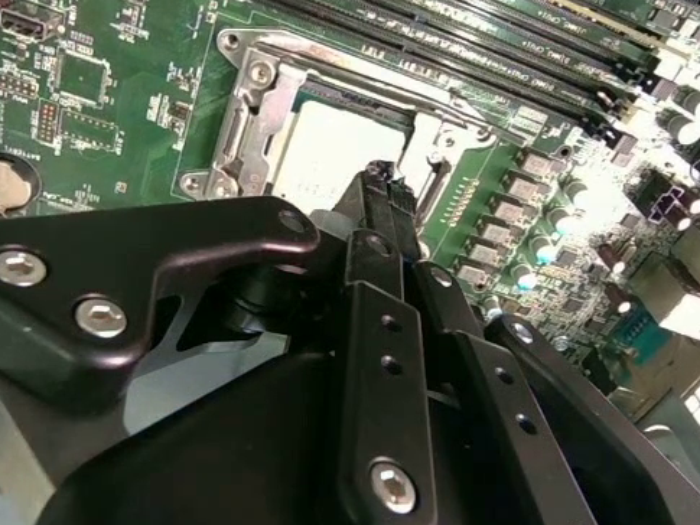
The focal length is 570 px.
Prompt: The point at (549, 36) vs the point at (230, 460): how much deeper into the scene is the first?
Response: The point at (549, 36) is farther by 11.8 centimetres.

Prompt: Give an estimate of the distance between the point at (120, 319) and the point at (260, 172).
Response: They're about 13.9 centimetres apart.

Prompt: how far away is the point at (557, 139) from the camera in this shot
Response: Roughly 20.9 centimetres.

Prompt: The point at (121, 442) — depth?
Response: 6.5 centimetres from the camera.

Prompt: camera to the point at (120, 319) distance pls
Response: Maybe 7.1 centimetres.

Prompt: the depth at the point at (260, 172)?
Response: 20.4 centimetres, roughly.

Prompt: Tell me how far it is between the point at (121, 442) and the point at (641, 305).
Response: I get 24.2 centimetres.

